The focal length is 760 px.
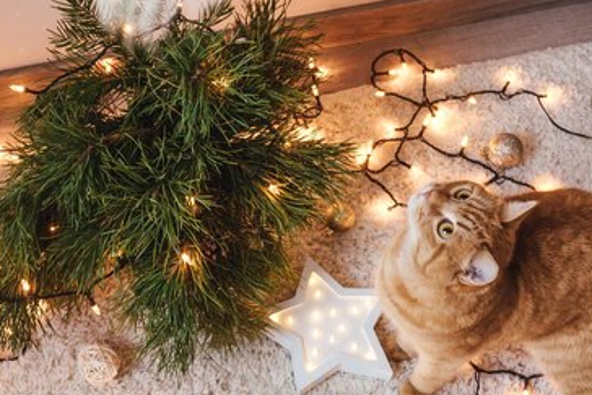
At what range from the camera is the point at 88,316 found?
1.39m

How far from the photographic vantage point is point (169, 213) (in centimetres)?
102

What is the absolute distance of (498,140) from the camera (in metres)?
1.55

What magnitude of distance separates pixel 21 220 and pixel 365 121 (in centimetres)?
80

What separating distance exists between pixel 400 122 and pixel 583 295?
2.02 feet

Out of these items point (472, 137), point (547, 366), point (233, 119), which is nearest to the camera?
point (233, 119)

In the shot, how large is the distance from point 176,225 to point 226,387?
429mm

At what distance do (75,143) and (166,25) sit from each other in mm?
215

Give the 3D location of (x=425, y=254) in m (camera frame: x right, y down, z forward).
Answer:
(0.18, 0.08, 1.09)

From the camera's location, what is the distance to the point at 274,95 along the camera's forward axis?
1054 mm

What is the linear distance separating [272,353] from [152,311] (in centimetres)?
29

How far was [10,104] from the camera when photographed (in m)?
1.60

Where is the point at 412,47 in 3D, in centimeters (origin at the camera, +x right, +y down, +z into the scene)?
(25, -33, 176)

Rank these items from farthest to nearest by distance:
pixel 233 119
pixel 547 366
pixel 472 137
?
1. pixel 472 137
2. pixel 547 366
3. pixel 233 119

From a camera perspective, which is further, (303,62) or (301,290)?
(301,290)

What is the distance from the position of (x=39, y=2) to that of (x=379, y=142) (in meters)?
0.73

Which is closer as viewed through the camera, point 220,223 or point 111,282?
point 220,223

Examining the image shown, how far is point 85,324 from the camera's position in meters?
1.38

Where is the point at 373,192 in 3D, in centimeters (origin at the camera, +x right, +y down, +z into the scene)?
(15, -1, 155)

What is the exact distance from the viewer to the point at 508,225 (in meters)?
1.09

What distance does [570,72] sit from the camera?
173 cm

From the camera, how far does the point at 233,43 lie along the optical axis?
1.05 meters

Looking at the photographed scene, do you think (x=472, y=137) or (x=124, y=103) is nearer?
(x=124, y=103)
